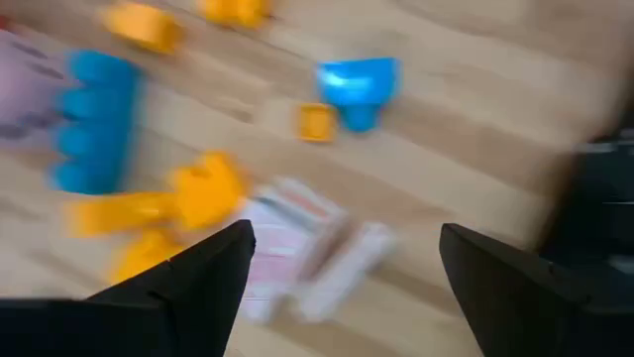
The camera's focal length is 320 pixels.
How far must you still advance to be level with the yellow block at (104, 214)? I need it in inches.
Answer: 5.8 in.
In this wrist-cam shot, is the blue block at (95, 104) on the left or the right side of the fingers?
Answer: Left.
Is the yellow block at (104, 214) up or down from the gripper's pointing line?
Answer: Down.
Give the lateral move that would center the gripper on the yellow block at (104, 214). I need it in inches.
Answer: Left 7.5 in.
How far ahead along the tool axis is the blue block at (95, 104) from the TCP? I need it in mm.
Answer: 187 mm.
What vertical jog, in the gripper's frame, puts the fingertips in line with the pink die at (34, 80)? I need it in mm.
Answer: Up 38 mm.
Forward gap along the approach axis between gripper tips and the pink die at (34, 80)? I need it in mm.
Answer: 196 mm.
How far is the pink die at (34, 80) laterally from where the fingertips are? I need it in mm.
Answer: Left 258 mm.
